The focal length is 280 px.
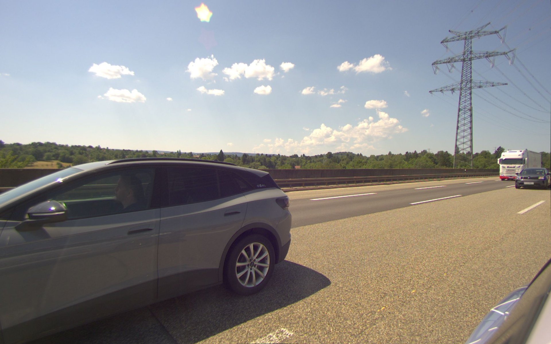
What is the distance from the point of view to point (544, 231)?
6.78 metres

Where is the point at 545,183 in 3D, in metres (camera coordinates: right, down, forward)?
(20.06, 1.02, 20.85)

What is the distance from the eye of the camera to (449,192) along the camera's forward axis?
17370 millimetres

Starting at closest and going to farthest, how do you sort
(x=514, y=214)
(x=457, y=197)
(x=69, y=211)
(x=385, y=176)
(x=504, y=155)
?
(x=69, y=211)
(x=514, y=214)
(x=457, y=197)
(x=385, y=176)
(x=504, y=155)

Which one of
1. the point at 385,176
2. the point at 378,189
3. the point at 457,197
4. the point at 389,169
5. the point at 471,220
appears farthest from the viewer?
the point at 389,169

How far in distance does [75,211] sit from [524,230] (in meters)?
9.05

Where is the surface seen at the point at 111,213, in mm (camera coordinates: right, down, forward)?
(-2157, 585, 3843)

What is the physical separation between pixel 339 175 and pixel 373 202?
1251cm

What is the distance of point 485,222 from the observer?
7.95 m

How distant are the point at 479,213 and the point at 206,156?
33.0ft

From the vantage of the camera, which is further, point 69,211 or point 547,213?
point 547,213

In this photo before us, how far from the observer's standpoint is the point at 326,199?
1410 centimetres

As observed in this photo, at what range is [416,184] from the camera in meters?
26.1

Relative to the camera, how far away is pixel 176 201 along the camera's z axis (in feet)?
10.6

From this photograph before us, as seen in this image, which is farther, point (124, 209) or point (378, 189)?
point (378, 189)

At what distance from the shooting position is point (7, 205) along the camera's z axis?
3155 millimetres

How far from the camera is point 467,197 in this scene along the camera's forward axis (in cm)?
1486

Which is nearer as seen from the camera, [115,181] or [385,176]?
[115,181]

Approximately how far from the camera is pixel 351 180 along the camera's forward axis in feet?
85.9

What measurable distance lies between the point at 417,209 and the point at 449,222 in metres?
2.56

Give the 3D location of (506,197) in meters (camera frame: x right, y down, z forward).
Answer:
(11.97, 1.42, 14.52)

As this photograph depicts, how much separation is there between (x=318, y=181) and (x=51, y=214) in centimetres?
1985

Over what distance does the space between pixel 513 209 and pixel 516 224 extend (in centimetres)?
336
